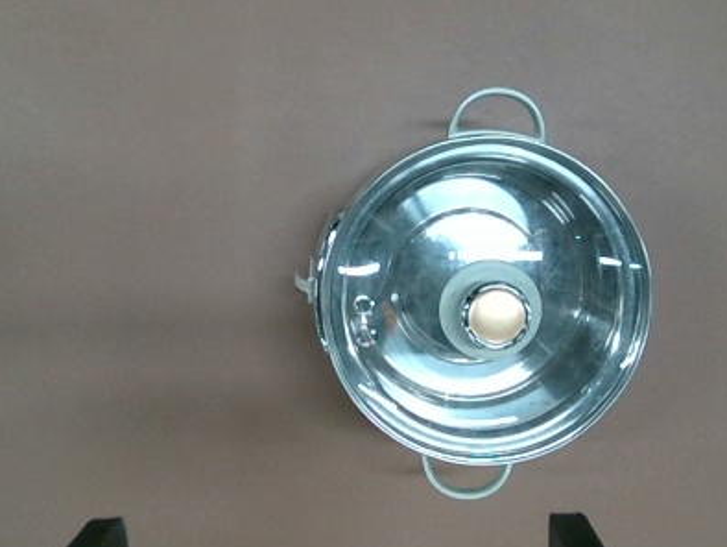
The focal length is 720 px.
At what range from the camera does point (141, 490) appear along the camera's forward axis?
0.677m

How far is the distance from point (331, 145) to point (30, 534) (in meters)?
0.464

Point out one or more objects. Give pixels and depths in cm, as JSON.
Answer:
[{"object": "pot", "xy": [486, 300], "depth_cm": 47.7}]

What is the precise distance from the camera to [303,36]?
0.628 meters

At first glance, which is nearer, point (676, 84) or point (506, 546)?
point (676, 84)

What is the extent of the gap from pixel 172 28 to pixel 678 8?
1.466 feet

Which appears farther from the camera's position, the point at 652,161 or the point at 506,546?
the point at 506,546

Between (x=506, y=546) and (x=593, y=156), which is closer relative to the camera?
(x=593, y=156)

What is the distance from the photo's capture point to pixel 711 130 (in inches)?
24.71

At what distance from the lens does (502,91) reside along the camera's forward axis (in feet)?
2.007

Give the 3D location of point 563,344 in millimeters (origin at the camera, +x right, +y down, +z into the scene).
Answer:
(167, 59, 590)

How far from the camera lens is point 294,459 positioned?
26.37 inches

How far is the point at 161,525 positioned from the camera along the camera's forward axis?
68.0cm

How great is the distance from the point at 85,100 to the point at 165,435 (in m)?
0.312

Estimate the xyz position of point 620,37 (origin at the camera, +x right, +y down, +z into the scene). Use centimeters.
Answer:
(22.8, -20.8, 62.1)

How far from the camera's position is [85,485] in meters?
0.677

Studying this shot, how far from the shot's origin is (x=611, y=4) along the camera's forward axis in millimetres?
619

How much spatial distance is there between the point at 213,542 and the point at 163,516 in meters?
0.053
